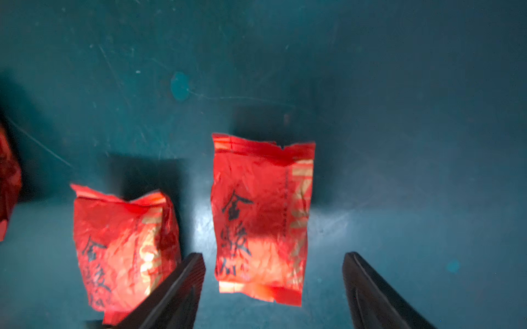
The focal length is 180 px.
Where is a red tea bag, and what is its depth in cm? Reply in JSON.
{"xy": [260, 196], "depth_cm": 9.1}
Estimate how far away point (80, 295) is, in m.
0.15
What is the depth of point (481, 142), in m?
0.11
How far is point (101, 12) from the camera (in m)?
0.11
